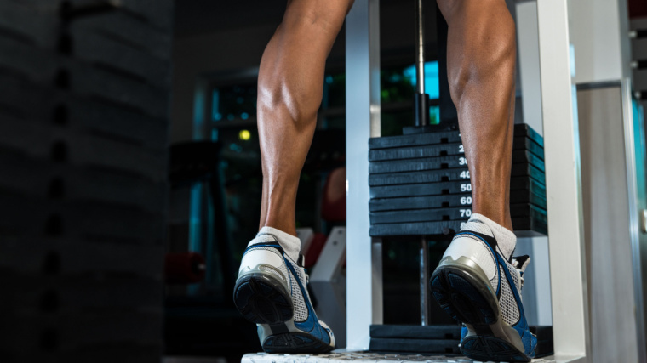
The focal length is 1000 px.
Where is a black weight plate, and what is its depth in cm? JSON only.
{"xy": [447, 227], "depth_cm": 185.7}
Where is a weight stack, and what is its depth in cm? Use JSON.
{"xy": [445, 185], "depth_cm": 187.3}
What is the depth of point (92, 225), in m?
0.94
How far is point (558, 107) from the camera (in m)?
1.86
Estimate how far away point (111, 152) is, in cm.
95.3
